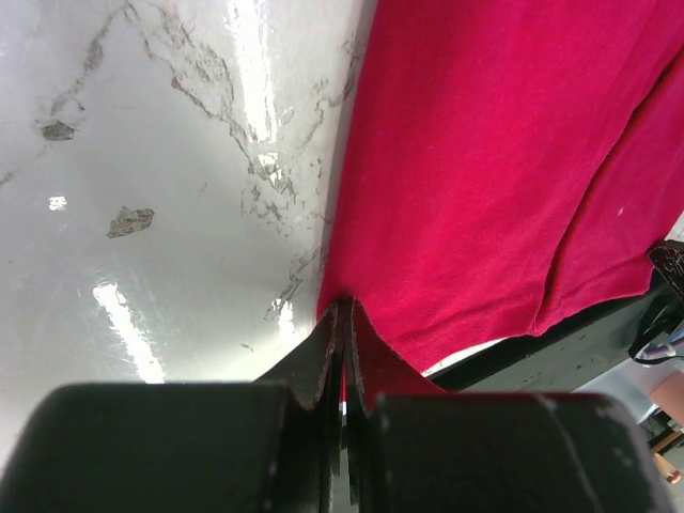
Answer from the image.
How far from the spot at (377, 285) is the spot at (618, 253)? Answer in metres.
roughly 0.172 metres

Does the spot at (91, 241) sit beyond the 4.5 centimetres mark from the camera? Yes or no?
yes

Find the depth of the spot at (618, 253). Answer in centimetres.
roughly 23.8 centimetres

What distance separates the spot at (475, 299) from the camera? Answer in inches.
roughly 7.5 inches

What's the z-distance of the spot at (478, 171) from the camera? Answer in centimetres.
roughly 14.0 centimetres

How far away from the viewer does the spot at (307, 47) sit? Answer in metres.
roughly 0.092 metres

